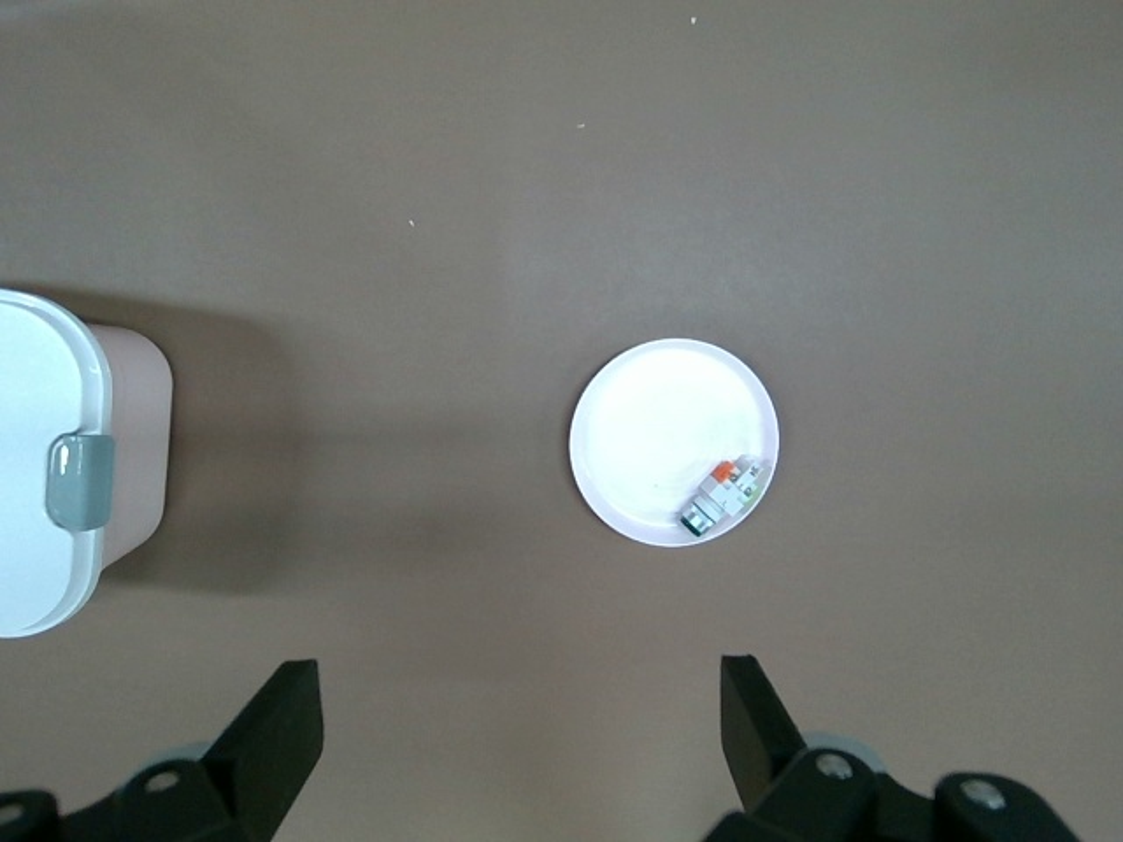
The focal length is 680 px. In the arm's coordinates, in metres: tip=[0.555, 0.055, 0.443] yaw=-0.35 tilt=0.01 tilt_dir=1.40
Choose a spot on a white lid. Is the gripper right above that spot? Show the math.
White lid: at (57, 390)
Going straight down, the gripper lands at: (549, 436)
Gap right in the image ≈ -0.323 m
Gap up in the image ≈ 0.054 m
Image right, in the arm's axes = (cos(yaw), sin(yaw)) = (cos(-0.35), sin(-0.35)) = (0.939, -0.343)
Image up, in the arm's axes = (-sin(yaw), cos(yaw)) = (0.343, 0.939)
Move = gap right × image right + gap up × image up = -0.323 × (0.939, -0.343) + 0.054 × (0.343, 0.939) = (-0.285, 0.161) m
Target = tip + move = (0.555, 0.055) + (-0.285, 0.161) = (0.270, 0.216) m
Length of the move = √((-0.285)² + 0.161²) = 0.327 m
Lined up (within 0.02 m)? 0.327 ≥ 0.02, so no
